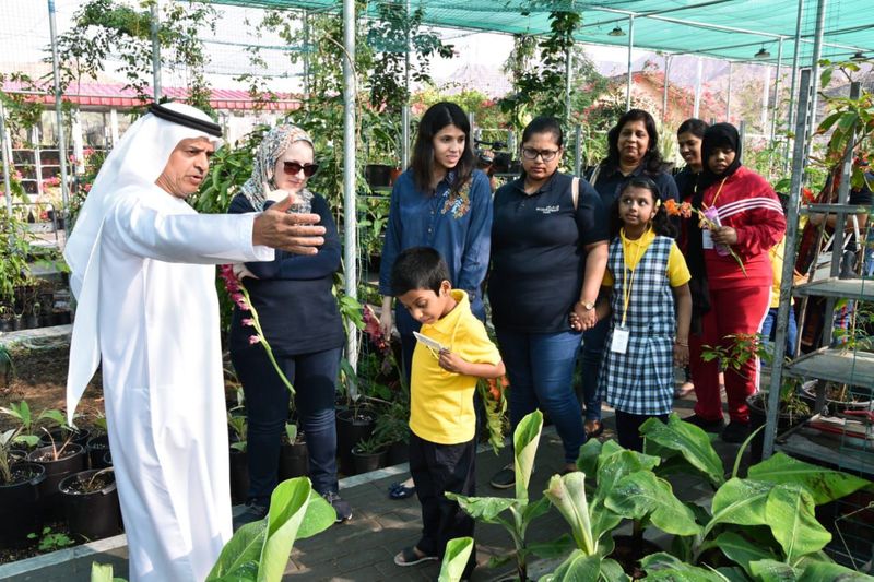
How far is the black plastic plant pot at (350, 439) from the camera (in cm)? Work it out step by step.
Opposite edges: (350, 408), (354, 474)
Real size: about 34.5 cm
Size in the image = sqrt((354 - 350)^2 + (474 - 408)^2) = 66 px
Focal length: about 700 px
Depth = focal length * real size / size in the image = 700 * 34.5 / 66 = 365.9 cm
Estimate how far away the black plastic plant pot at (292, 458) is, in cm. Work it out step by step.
Opposite edges: (285, 442), (285, 479)
Real size: about 18.2 cm
Size in the image = 479 - 442 = 37 px
Depth = focal length * real size / size in the image = 700 * 18.2 / 37 = 344.3 cm
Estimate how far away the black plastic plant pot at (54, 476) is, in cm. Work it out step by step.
Opposite edges: (59, 443), (59, 517)
Real size: about 34.0 cm
Size in the image = 517 - 443 = 74 px
Depth = focal length * real size / size in the image = 700 * 34.0 / 74 = 321.6 cm
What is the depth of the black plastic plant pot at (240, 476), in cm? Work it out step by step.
Opposite edges: (237, 449), (240, 504)
Real size: about 26.1 cm
Size in the image = sqrt((240 - 237)^2 + (504 - 449)^2) = 55 px
Depth = focal length * real size / size in the image = 700 * 26.1 / 55 = 332.2 cm
